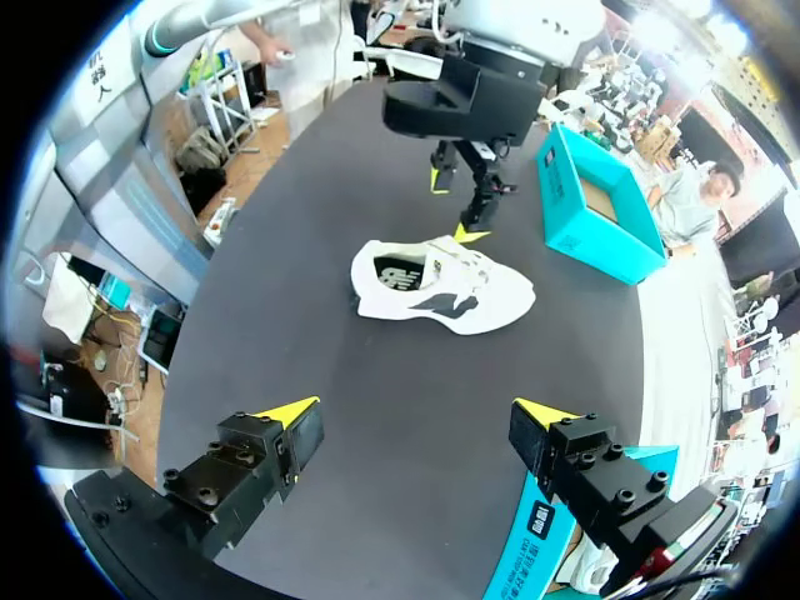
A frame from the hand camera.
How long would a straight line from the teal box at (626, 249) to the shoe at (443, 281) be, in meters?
Approx. 0.44m.
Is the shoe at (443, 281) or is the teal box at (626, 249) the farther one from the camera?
The teal box.
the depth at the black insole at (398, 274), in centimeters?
Approx. 38cm.
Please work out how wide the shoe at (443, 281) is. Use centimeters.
Approx. 12cm.
